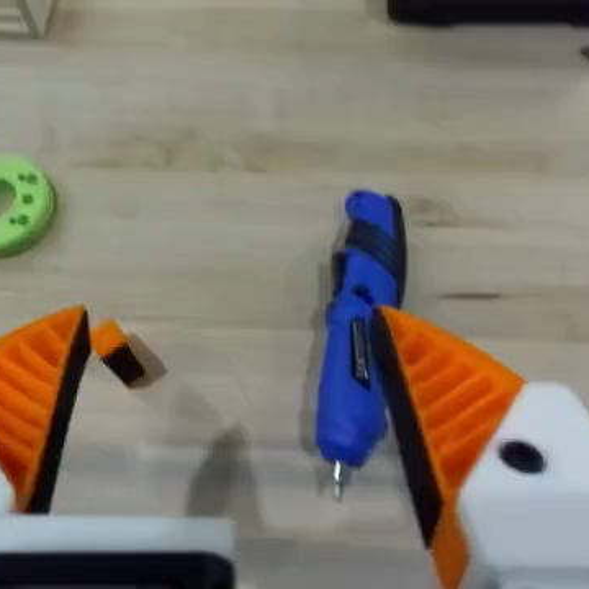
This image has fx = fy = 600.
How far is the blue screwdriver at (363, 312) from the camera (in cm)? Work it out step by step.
Physical size: about 22.7 cm
Edge pixels: (340, 500), (378, 193)
Size in the image = sqrt((378 - 340)^2 + (500 - 193)^2) = 309 px
Distance from the camera = focal length * physical size / size in the image = 600 * 22.7 / 309 = 44.1 cm
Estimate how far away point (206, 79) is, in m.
0.550
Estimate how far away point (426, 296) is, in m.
0.465
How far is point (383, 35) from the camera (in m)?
0.557
